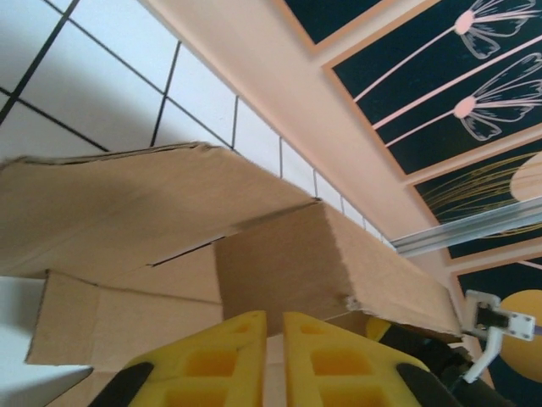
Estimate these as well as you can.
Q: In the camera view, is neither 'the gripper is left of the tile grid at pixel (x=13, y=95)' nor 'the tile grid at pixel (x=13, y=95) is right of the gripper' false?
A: no
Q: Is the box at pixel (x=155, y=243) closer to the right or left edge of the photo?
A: left
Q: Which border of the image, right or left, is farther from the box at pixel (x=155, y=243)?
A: right
